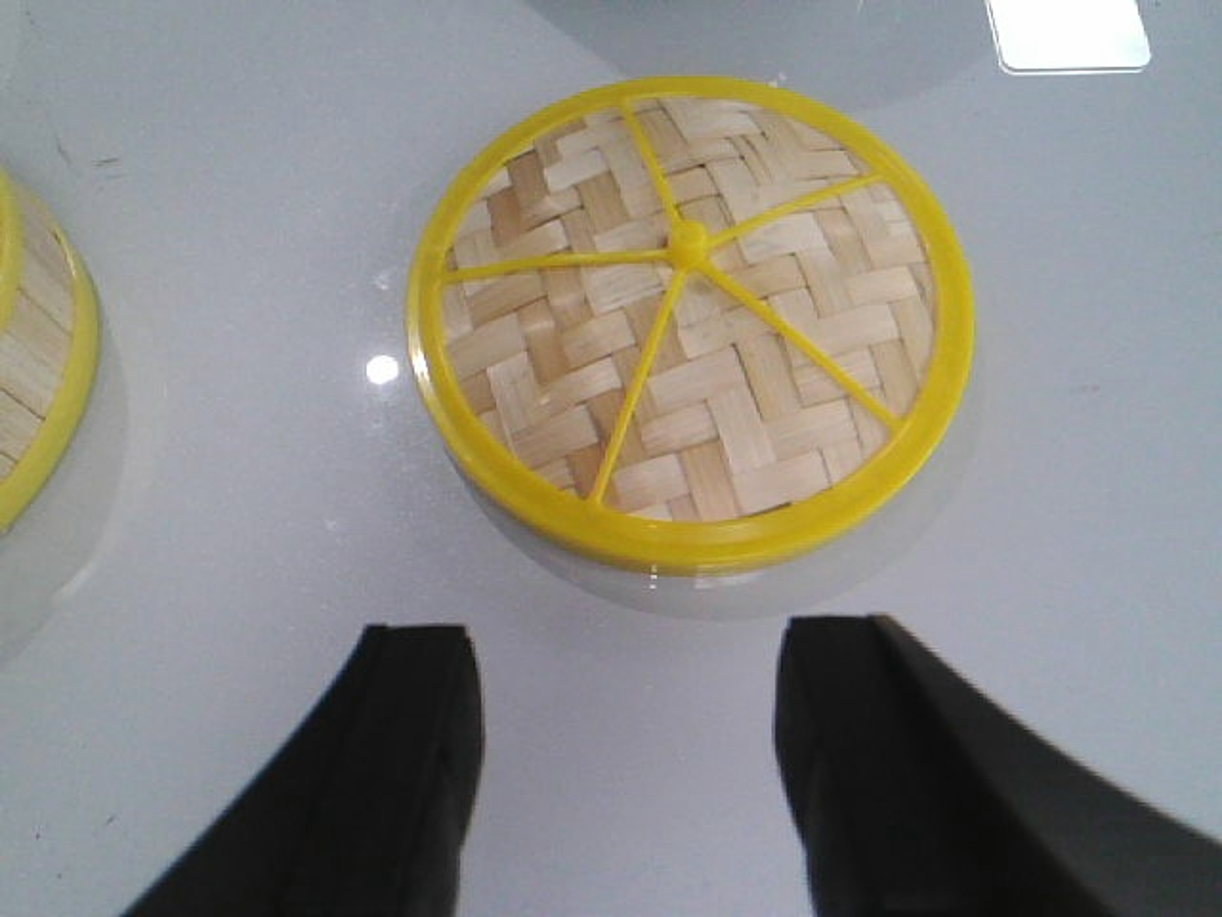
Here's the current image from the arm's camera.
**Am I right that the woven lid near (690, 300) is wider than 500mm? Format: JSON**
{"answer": false}

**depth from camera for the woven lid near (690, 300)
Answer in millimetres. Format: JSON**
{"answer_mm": 345}

